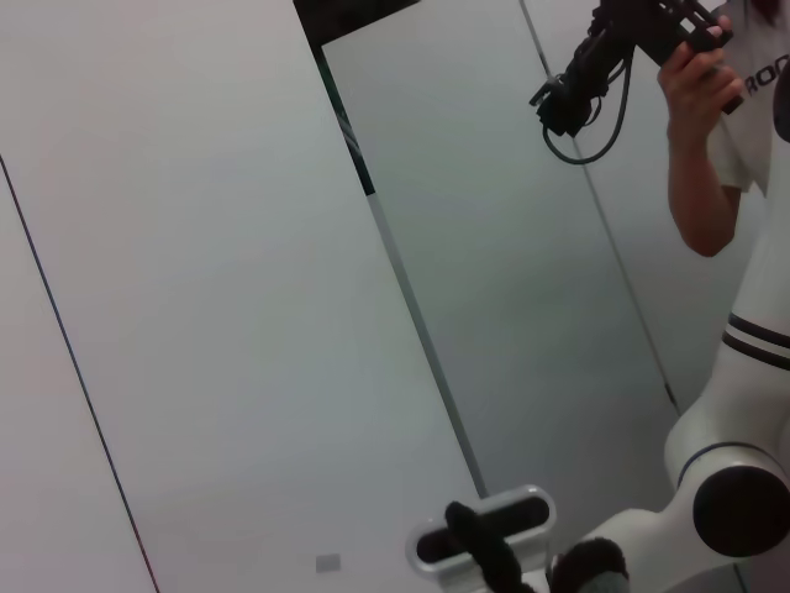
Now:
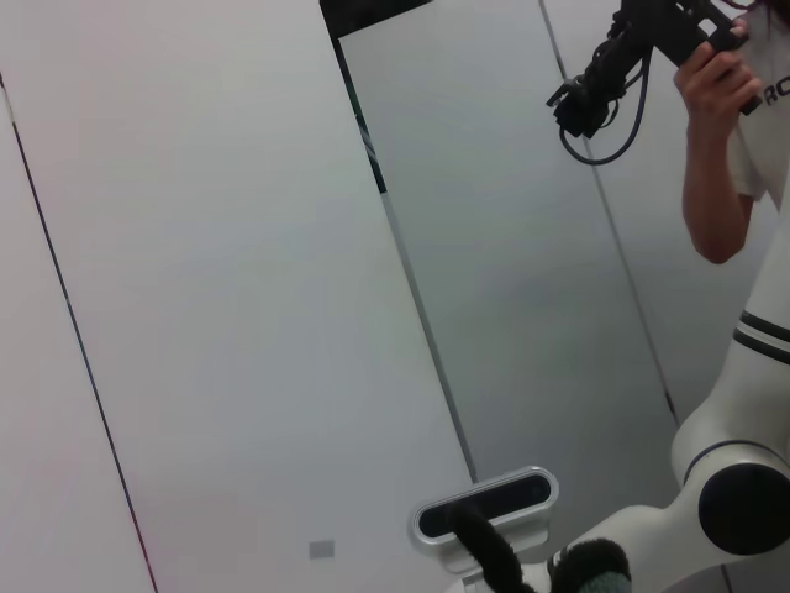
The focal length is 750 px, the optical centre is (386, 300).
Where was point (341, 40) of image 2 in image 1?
[323, 47]
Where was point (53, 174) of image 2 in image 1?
[41, 196]
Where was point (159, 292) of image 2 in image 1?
[152, 310]
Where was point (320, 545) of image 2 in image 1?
[326, 558]
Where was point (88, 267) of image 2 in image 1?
[79, 288]
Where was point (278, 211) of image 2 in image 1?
[268, 224]
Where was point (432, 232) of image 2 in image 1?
[424, 236]
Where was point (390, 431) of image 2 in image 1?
[390, 439]
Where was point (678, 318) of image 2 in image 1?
[673, 311]
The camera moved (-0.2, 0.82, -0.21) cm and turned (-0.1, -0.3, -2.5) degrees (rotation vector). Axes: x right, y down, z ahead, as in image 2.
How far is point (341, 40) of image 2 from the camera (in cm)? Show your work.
Same point in image 1: (323, 47)
Lens distortion: small
Corrected for the turn = (323, 47) rotated by (0.1, 0.3, 2.5) degrees = (338, 43)
Shift in x = 338 - 341 = -3 px, too small to triangulate
Depth ≈ 141.3 cm
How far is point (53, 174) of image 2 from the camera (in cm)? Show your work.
Same point in image 1: (41, 196)
Lens distortion: small
Corrected for the turn = (41, 196) rotated by (0.1, 0.3, 2.5) degrees = (51, 180)
Shift in y = 180 - 174 = 6 px, too small to triangulate
Depth ≈ 84.6 cm
